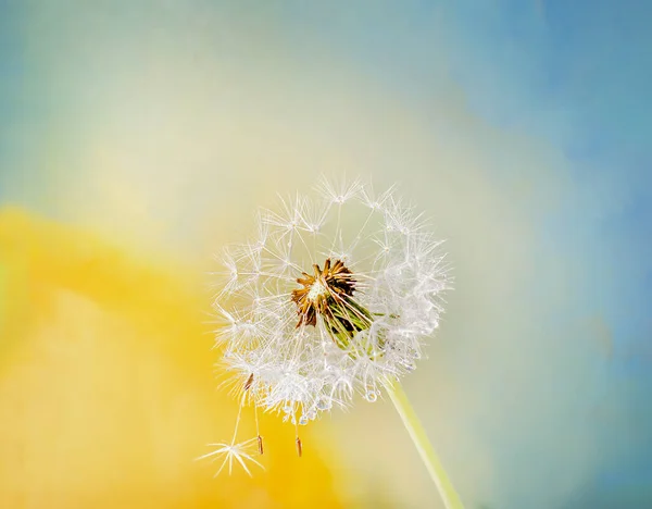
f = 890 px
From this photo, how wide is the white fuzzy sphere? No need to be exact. About 0.04 metres across.
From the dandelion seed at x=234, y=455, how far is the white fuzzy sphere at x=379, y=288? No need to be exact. Just about 0.05 metres.
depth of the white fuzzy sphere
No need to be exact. 0.15 metres from the camera.
